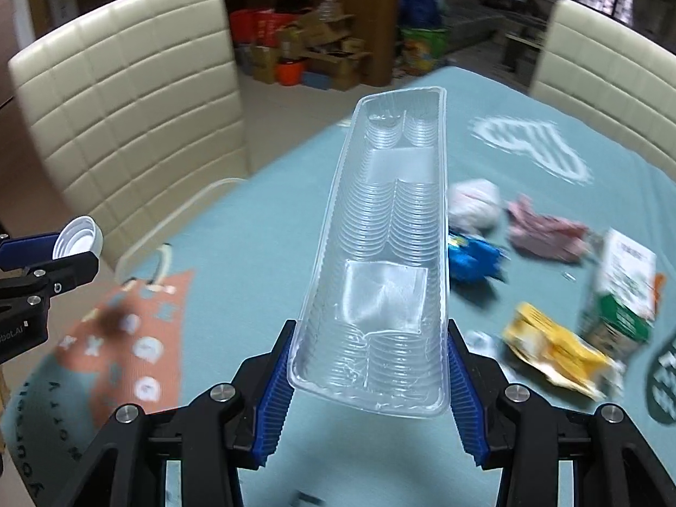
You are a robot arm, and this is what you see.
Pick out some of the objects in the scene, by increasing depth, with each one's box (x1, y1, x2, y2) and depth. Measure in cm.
green and white carton: [582, 230, 656, 362], 17.8 cm
yellow crumpled wrapper: [502, 302, 619, 400], 18.1 cm
pink crumpled wrapper: [508, 195, 590, 262], 23.9 cm
white crumpled tissue: [448, 179, 501, 234], 24.9 cm
cardboard box: [296, 11, 353, 48], 185.3 cm
cardboard box: [341, 37, 365, 54], 193.1 cm
cardboard box: [276, 23, 305, 60], 193.5 cm
cardboard box: [304, 51, 370, 91], 198.7 cm
cardboard box: [251, 45, 280, 84], 205.4 cm
orange bucket: [275, 60, 305, 86], 208.0 cm

